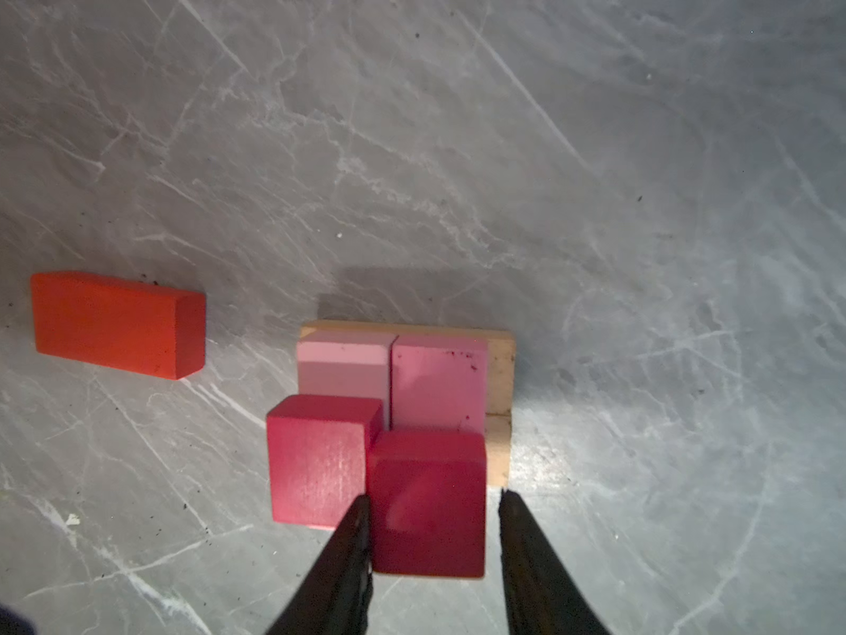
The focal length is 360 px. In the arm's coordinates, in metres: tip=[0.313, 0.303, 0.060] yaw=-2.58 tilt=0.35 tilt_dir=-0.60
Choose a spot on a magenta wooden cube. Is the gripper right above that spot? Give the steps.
Magenta wooden cube: at (440, 366)
Where the gripper would land: (434, 511)
Error right in the picture ≈ -0.001 m
Error up in the picture ≈ 0.032 m
Picture right, in the arm's axes = (cos(yaw), sin(yaw)) = (cos(-2.58), sin(-2.58)) = (-0.846, -0.533)
Picture up, in the arm's axes = (-sin(yaw), cos(yaw)) = (0.533, -0.846)
Move = error right × picture right + error up × picture up = -0.001 × (-0.846, -0.533) + 0.032 × (0.533, -0.846) = (0.018, -0.027) m
Goal = tip + move = (0.313, 0.303) + (0.018, -0.027) = (0.331, 0.276) m
Distance to move = √(0.018² + (-0.027)²) = 0.032 m
Lined up (within 0.02 m)? 0.032 ≥ 0.02, so no
